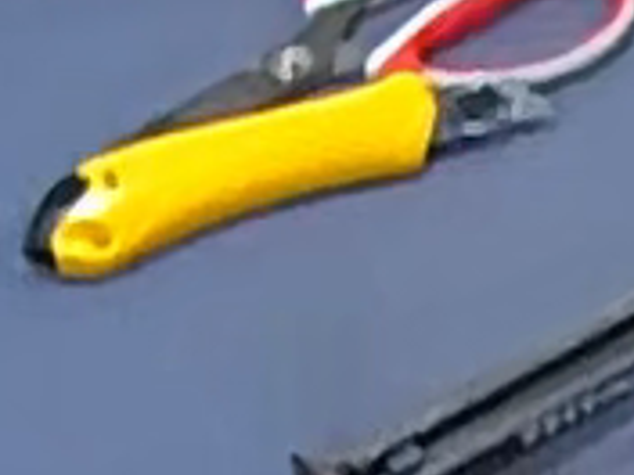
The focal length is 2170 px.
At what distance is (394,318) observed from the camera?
0.680 meters

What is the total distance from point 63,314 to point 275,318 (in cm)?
6.6

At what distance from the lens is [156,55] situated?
0.743 m

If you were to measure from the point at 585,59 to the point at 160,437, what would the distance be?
0.199 metres

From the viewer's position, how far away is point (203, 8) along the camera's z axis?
0.756 m

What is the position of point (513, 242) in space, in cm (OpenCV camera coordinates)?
(6.2, 0.2, 69.8)

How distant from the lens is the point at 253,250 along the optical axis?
68.6cm

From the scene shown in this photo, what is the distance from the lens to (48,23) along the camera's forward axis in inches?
29.47

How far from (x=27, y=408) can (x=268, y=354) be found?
76 mm

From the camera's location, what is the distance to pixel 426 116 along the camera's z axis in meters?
0.707

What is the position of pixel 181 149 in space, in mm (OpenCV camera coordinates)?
(-43, -28, 690)

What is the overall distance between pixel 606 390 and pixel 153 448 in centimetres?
13.6

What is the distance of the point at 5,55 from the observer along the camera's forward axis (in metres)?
0.742

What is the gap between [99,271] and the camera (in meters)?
0.675

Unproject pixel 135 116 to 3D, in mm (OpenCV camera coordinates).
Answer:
(-61, -40, 726)

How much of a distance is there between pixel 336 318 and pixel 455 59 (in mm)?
107

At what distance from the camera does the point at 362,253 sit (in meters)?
0.690
